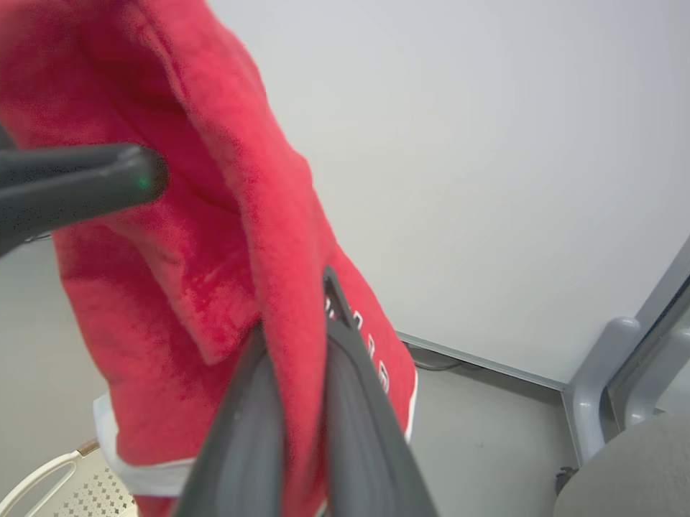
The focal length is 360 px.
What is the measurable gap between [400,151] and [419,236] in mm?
138

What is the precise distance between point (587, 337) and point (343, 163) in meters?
0.47

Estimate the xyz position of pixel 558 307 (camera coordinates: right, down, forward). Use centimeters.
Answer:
(32.4, 7.5, 56.4)

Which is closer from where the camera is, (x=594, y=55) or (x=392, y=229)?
(x=594, y=55)

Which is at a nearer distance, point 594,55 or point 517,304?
point 594,55

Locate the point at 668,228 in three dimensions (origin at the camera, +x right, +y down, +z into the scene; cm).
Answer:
(40.6, -3.8, 46.5)

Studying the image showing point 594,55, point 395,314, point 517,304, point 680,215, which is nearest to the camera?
point 594,55

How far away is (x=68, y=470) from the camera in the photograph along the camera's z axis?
1.138 ft

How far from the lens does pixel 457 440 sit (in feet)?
1.98

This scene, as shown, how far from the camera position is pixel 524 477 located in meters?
0.56

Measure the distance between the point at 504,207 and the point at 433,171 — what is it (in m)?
0.11

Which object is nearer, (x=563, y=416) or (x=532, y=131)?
(x=532, y=131)

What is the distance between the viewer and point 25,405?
20.99 inches

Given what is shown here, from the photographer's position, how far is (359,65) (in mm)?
478

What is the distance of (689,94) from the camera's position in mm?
393

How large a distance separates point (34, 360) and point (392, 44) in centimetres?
82.6

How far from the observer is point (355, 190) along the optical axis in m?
0.57

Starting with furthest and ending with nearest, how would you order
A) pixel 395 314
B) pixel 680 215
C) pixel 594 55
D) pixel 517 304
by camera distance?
pixel 395 314 > pixel 517 304 > pixel 680 215 > pixel 594 55

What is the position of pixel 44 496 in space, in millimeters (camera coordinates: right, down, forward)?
(-315, 252, 326)

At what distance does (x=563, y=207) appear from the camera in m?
0.49

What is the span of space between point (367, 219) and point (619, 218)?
336 millimetres

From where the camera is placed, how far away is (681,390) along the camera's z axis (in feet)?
1.90

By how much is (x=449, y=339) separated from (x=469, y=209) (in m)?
0.26
